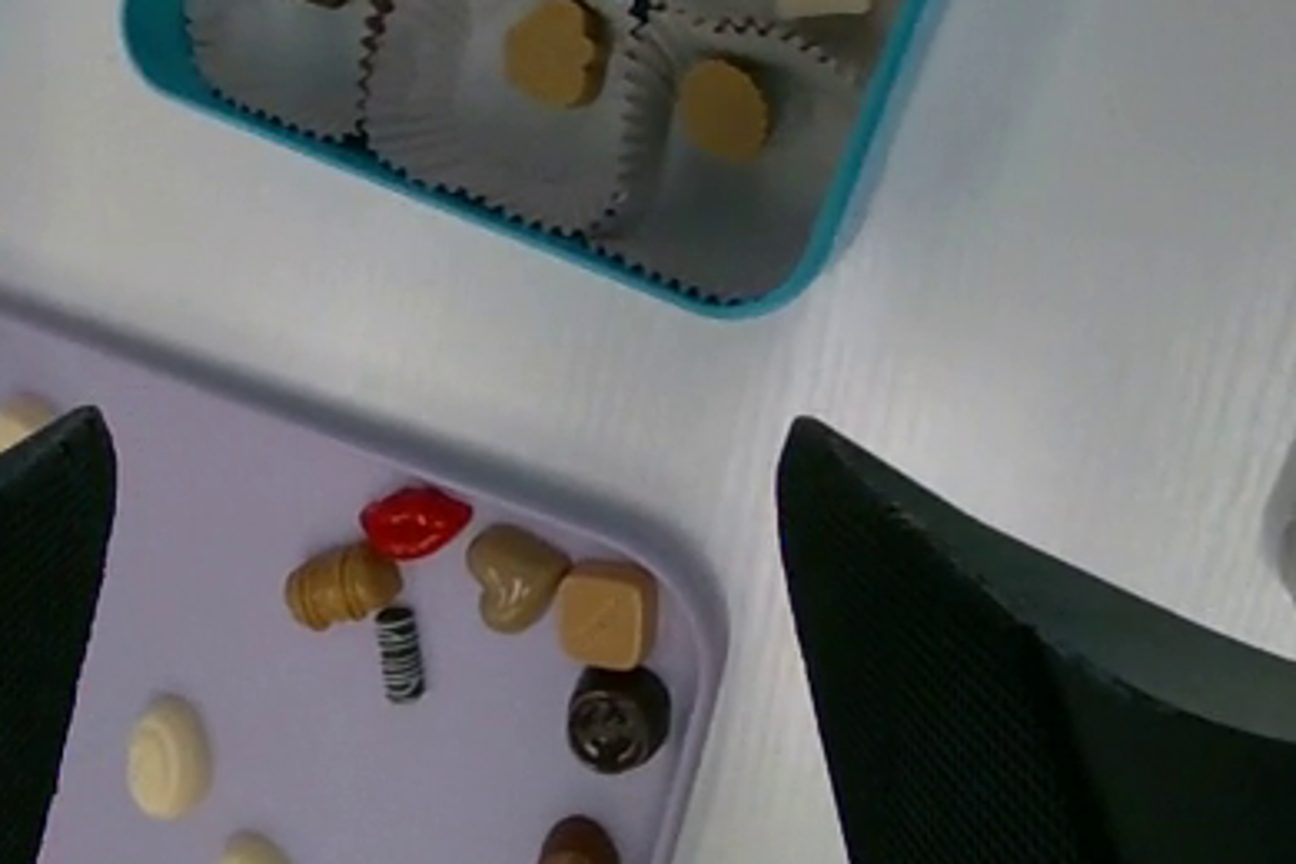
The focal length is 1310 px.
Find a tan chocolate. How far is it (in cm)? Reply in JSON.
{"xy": [606, 596], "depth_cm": 34.2}
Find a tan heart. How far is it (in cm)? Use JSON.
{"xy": [516, 569], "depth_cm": 35.2}
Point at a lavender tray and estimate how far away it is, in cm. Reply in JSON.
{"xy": [413, 812], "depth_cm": 38.5}
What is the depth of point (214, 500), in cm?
39.9
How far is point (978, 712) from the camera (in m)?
0.091
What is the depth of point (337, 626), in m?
0.387
